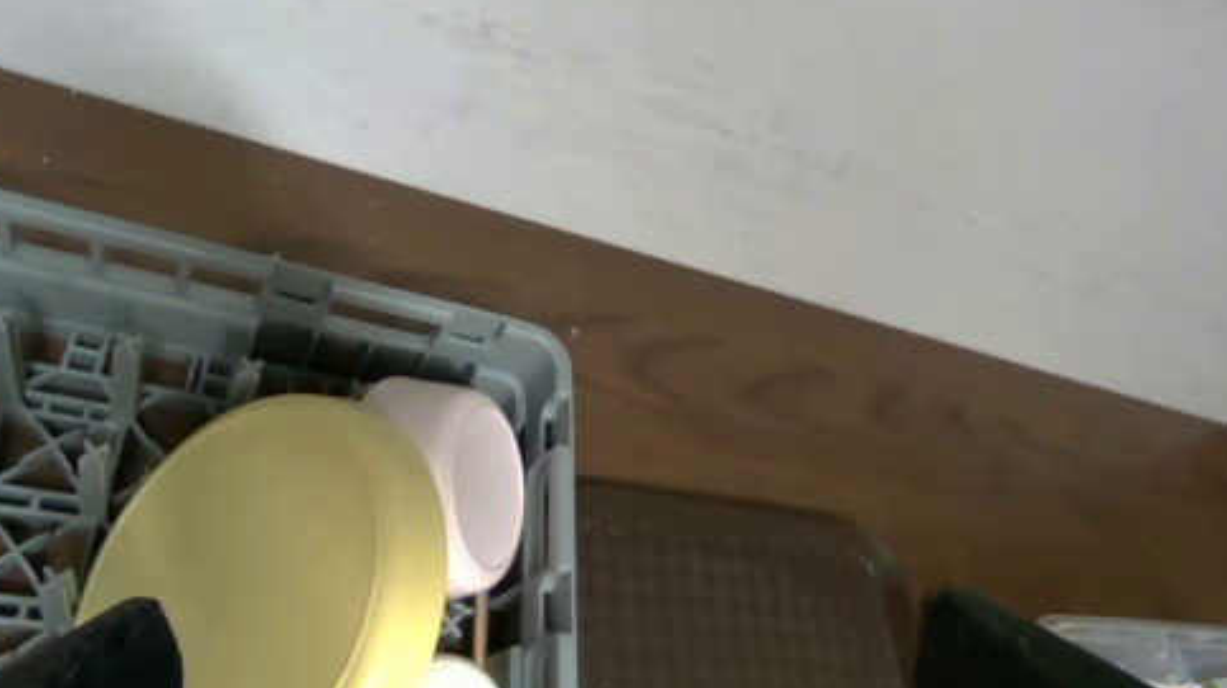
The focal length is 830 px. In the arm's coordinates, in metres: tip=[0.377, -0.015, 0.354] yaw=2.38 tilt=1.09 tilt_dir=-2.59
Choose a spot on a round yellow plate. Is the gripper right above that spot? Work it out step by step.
Round yellow plate: at (280, 531)
Spot straight below the gripper: below the picture
Gap right in the picture ≈ 0.002 m
Gap up in the picture ≈ 0.088 m
Picture right, in the arm's axes = (cos(yaw), sin(yaw)) = (cos(2.38), sin(2.38)) = (-0.724, 0.690)
Picture up, in the arm's axes = (-sin(yaw), cos(yaw)) = (-0.690, -0.724)
Move = gap right · picture right + gap up · picture up = 0.002 · (-0.724, 0.690) + 0.088 · (-0.690, -0.724) = (-0.062, -0.062) m
New position = tip + move = (0.377, -0.015) + (-0.062, -0.062) = (0.315, -0.077) m
Length of the move = √((-0.062)² + (-0.062)²) = 0.088 m
Lined up (within 0.02 m)? 0.088 ≥ 0.02, so no
